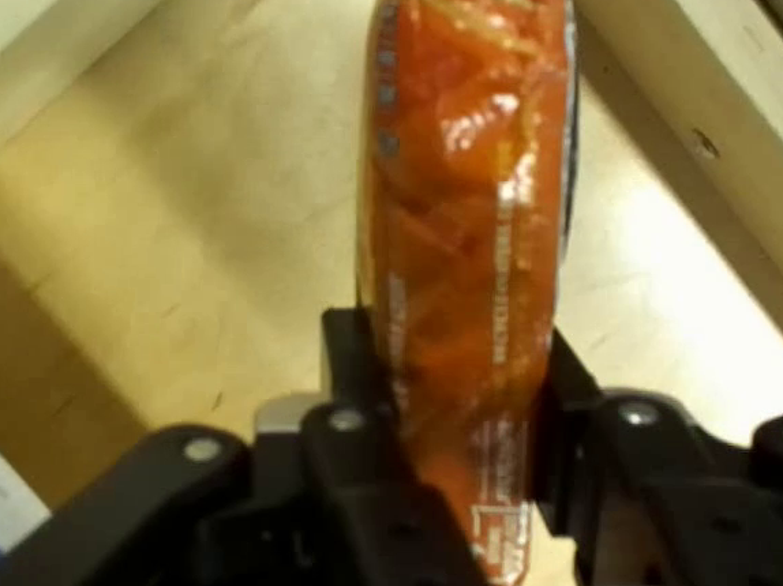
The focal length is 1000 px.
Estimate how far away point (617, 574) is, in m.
0.12
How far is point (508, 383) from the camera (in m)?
0.14
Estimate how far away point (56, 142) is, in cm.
30.5
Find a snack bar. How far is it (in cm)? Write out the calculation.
Position in the image: (465, 145)
Edges: (359, 228), (565, 241)
Size in pixels = sqrt((565 - 359)**2 + (241 - 228)**2) = 206 px
Actual size ~ 2.8 cm
Distance = focal length * actual size / size in pixels = 1000 * 2.8 / 206 = 13.6 cm
